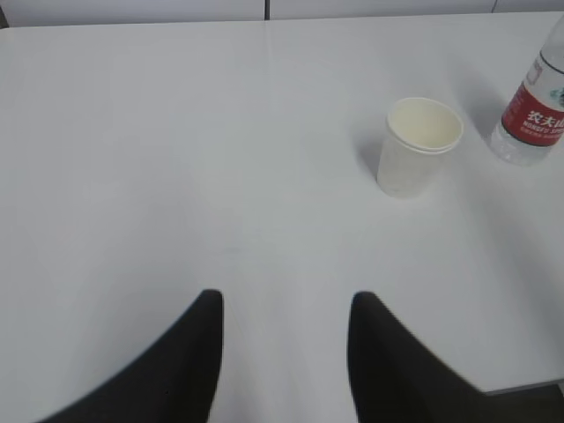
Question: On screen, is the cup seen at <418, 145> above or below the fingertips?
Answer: Above.

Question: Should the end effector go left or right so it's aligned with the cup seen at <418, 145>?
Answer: Right.

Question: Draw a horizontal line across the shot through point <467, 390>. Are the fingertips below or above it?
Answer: Above.

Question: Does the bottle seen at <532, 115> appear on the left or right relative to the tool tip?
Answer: Right.

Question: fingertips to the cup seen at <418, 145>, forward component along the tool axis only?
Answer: 11.2 inches.

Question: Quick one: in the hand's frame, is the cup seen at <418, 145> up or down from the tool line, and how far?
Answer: 1.0 inches down.

